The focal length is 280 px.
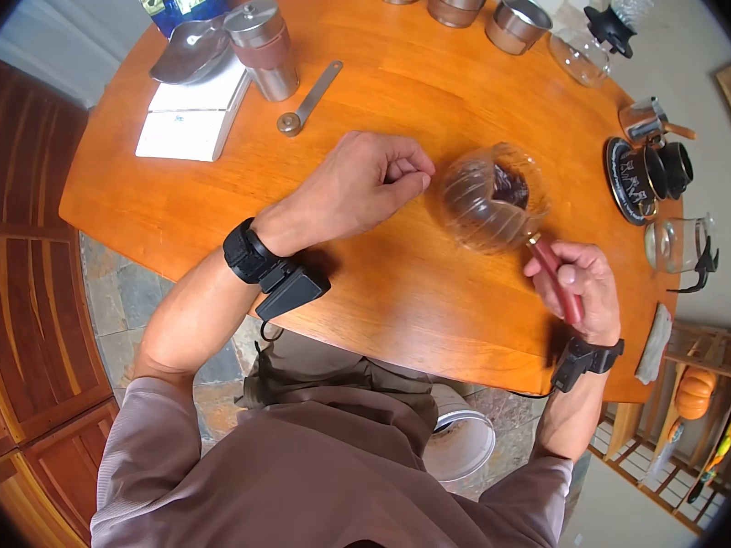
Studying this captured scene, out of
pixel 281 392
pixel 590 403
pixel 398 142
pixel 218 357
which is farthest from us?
pixel 218 357

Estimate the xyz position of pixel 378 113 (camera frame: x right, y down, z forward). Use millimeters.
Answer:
(15, -175, 270)

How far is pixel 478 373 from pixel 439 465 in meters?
0.798

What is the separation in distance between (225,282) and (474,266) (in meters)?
0.241

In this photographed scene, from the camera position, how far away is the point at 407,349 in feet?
0.918

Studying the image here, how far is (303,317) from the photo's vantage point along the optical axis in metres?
0.274

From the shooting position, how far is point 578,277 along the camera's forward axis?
0.184m

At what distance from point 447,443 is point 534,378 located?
0.847 m

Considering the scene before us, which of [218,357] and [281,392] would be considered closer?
[281,392]

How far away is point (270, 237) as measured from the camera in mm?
205

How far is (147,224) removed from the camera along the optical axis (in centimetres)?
26.2

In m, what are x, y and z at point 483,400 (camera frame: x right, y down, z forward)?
(0.506, 0.542, 1.041)

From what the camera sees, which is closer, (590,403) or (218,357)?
(590,403)

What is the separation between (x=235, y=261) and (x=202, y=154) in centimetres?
14.6

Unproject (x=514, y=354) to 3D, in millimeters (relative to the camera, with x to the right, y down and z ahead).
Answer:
(171, 93, 283)

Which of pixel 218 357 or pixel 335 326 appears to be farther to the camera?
pixel 218 357

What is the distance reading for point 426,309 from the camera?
0.915ft

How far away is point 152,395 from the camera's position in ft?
0.586

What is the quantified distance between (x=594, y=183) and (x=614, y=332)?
211 mm

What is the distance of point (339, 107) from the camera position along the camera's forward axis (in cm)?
26.7

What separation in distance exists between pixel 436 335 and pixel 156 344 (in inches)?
11.22

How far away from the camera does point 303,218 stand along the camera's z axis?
205 millimetres

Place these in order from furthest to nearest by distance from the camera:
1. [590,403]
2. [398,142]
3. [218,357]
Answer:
[218,357] > [590,403] > [398,142]
